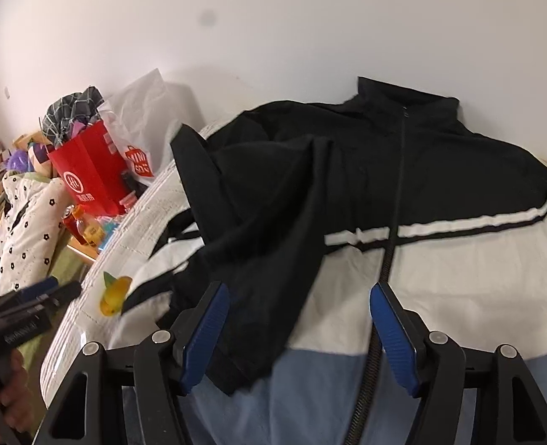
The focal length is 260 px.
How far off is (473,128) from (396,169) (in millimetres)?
255

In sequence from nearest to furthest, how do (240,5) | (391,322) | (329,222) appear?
(391,322) < (329,222) < (240,5)

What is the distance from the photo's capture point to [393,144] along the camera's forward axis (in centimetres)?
39.7

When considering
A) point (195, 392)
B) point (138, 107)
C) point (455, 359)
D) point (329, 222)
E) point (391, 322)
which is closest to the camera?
point (455, 359)

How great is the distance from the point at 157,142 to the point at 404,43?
1.897 feet

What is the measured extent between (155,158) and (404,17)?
62.3cm

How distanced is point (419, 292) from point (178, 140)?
0.872 feet

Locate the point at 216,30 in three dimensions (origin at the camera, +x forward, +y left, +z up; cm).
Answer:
(42.9, 13.2, 40.3)

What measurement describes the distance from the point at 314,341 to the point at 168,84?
65.8 cm

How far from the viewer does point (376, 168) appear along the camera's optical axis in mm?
360

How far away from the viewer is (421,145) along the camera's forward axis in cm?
38.4

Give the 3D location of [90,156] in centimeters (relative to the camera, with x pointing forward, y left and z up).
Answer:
(53.7, 48.5, 16.8)

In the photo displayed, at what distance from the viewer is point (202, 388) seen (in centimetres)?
18.8

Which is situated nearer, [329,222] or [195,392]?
[195,392]

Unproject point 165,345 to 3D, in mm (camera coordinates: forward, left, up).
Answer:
(70, 34, -38)

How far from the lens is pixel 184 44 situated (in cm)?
47.0

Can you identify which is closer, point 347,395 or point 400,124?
point 347,395

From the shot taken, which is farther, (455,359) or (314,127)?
(314,127)

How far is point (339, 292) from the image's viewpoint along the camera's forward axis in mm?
226

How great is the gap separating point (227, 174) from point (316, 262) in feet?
0.305

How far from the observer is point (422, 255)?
0.254 metres

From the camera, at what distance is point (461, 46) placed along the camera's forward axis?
29.1cm

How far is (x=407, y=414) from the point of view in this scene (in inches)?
5.12
